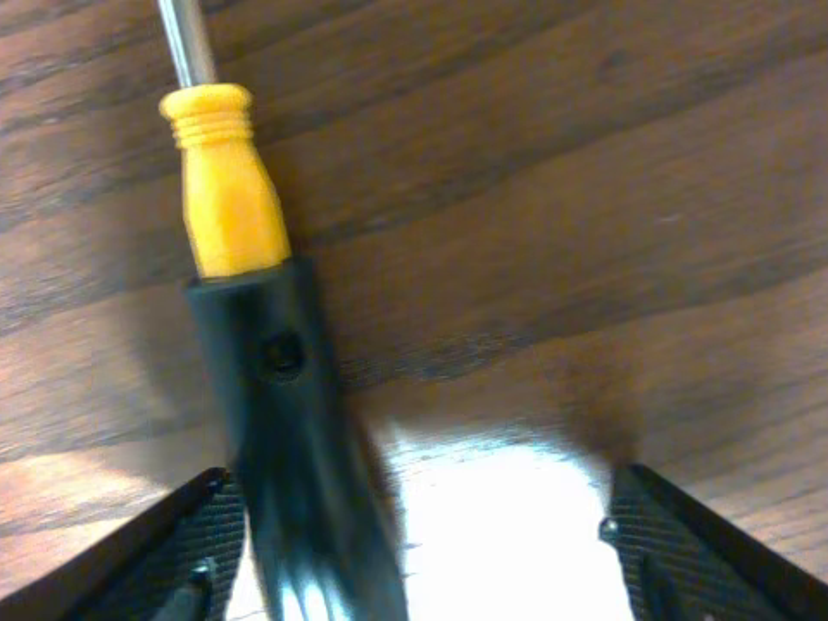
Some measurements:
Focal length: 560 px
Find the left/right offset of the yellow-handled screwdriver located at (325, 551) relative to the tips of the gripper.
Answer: left by 1.3 centimetres
